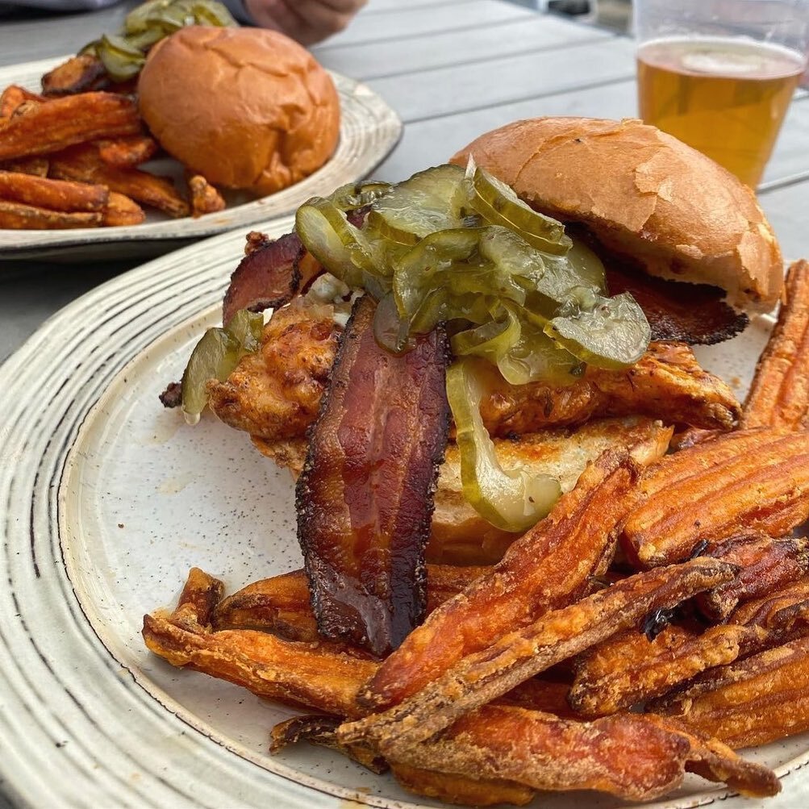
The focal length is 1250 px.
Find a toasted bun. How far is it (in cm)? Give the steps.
Location: (640, 198)
Opposite edges: (488, 132), (781, 266)
Apparent size = sqrt((781 - 488)**2 + (266 - 132)**2) = 322 px
Real size ~ 10.1 cm
Depth = focal length * real size / apparent size = 1250 * 10.1 / 322 = 39.2 cm
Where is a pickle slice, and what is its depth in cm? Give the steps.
Location: (484, 465)
Opposite edges: (447, 371), (527, 528)
Apparent size = sqrt((527 - 447)**2 + (528 - 371)**2) = 176 px
Real size ~ 5.0 cm
Depth = focal length * real size / apparent size = 1250 * 5.0 / 176 = 35.5 cm
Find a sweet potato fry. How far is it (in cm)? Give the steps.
Location: (532, 654)
Opposite edges: (344, 742), (717, 560)
Apparent size = sqrt((717 - 344)**2 + (742 - 560)**2) = 415 px
Real size ~ 10.0 cm
Depth = focal length * real size / apparent size = 1250 * 10.0 / 415 = 30.1 cm
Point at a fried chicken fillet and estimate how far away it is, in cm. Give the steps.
Location: (507, 410)
Opposite edges: (212, 381), (734, 397)
Apparent size = sqrt((734 - 212)**2 + (397 - 381)**2) = 522 px
Real size ~ 16.1 cm
Depth = focal length * real size / apparent size = 1250 * 16.1 / 522 = 38.6 cm
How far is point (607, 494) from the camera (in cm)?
33.5
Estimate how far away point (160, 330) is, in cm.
47.0
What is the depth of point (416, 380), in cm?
35.7
